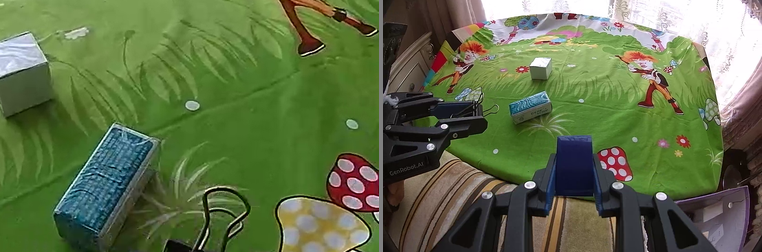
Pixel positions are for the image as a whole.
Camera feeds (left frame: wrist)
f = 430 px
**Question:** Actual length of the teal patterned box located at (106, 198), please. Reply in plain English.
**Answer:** My estimate is 2.9 in.

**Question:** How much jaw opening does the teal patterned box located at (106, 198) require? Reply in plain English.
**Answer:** The teal patterned box located at (106, 198): about 1.4 in.

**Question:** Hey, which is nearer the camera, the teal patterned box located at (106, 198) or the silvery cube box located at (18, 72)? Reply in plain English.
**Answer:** The teal patterned box is closer to the camera.

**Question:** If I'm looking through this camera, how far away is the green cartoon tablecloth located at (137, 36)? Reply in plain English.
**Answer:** It's roughly 13.4 in from the lens.

